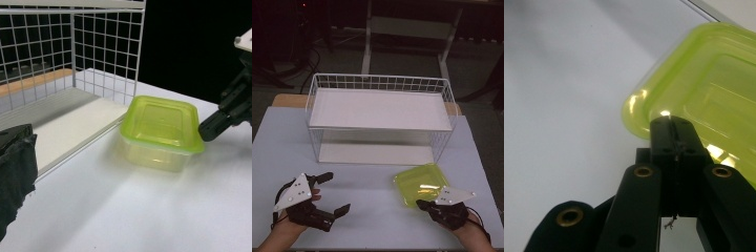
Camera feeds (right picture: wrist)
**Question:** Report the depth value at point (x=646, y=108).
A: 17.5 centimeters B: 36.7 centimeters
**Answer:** A

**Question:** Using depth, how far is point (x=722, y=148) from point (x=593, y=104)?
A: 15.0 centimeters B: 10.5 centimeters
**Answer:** B

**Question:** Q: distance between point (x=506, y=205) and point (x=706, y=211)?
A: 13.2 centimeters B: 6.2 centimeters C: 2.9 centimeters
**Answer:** A

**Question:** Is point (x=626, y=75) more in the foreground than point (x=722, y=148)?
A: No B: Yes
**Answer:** A

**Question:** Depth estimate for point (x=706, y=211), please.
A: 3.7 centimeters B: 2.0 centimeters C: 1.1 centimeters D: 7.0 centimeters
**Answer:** D

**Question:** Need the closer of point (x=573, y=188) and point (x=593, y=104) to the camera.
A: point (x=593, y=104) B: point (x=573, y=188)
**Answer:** B

